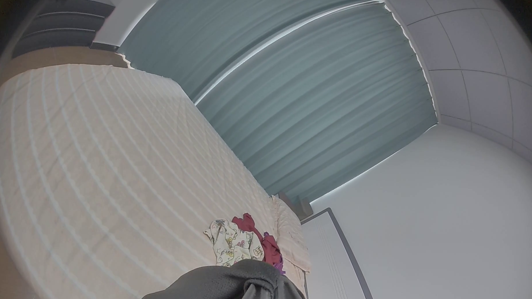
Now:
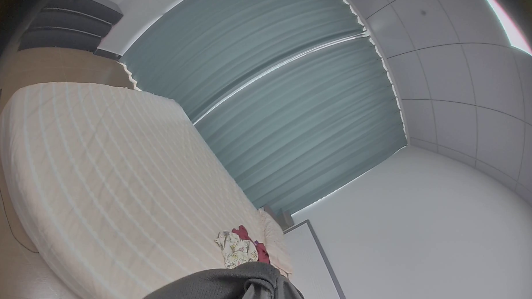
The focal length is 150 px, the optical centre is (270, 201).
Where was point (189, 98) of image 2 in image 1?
[190, 77]
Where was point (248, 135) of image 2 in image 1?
[256, 111]
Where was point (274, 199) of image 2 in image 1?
[290, 184]
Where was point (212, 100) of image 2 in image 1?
[214, 76]
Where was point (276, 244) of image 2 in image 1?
[291, 236]
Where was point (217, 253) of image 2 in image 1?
[205, 249]
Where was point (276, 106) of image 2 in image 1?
[288, 77]
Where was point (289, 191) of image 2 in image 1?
[307, 175]
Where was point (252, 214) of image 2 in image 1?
[263, 200]
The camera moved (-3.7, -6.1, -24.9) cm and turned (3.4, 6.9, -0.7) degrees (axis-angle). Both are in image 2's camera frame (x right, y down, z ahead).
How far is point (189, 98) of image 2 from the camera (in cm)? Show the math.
In image 1: (190, 77)
Lens distortion: too large to triangulate
Estimated depth ≈ 137.9 cm
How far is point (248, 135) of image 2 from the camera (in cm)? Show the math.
In image 1: (256, 111)
Lens distortion: too large to triangulate
Estimated depth ≈ 167.2 cm
